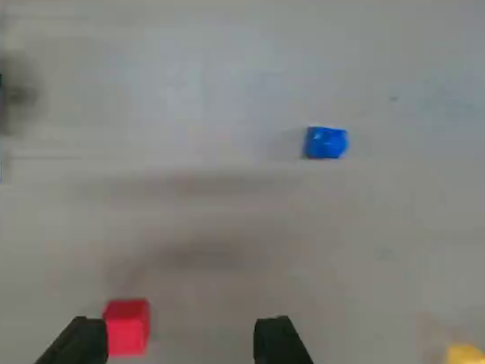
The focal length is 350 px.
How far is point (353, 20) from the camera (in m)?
0.37
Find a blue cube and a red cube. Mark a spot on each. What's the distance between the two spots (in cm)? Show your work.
Blue cube: pixel (326, 143), depth: about 36.6 cm
Red cube: pixel (127, 327), depth: about 39.1 cm
Gap across the image: about 29.9 cm
Depth gap = 39.1 - 36.6 = 2.5 cm
Total distance = sqrt(gap across the image^2 + depth gap^2) = sqrt(29.9^2 + 2.5^2) = 30.0 cm
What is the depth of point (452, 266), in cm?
44.1
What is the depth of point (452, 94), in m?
0.39
